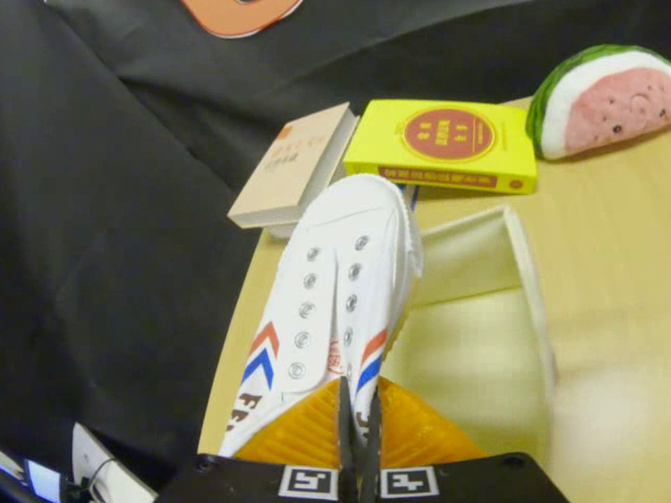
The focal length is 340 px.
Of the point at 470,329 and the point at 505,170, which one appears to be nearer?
the point at 470,329

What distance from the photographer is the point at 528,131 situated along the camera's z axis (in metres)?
0.410

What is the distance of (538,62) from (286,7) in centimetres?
54.5

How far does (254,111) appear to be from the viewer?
2.458 feet

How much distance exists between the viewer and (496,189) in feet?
1.372

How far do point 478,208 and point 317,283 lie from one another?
35.9 cm

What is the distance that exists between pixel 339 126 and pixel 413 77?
23.4 centimetres

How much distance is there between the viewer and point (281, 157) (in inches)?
22.85

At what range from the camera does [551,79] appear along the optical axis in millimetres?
353

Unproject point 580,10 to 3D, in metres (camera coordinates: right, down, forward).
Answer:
(0.472, -0.543, 0.354)

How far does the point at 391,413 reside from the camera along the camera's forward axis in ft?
0.368

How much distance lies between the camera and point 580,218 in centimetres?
34.4

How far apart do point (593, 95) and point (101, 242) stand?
96.9cm

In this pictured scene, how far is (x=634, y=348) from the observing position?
0.221 m

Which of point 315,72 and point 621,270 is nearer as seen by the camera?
point 621,270

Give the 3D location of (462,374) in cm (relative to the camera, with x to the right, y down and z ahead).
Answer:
(12.6, 14.8, 31.1)

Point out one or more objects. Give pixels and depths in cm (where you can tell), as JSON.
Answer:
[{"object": "watermelon slice plush", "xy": [613, 100], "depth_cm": 28.7}, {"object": "storage box", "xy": [492, 305], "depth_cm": 34.3}, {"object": "yellow book", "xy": [446, 143], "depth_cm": 43.1}, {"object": "tan book", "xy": [294, 167], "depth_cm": 53.0}, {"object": "white canvas shoe", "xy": [329, 294], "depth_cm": 15.8}, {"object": "desk", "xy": [665, 284]}]

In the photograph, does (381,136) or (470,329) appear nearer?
(470,329)
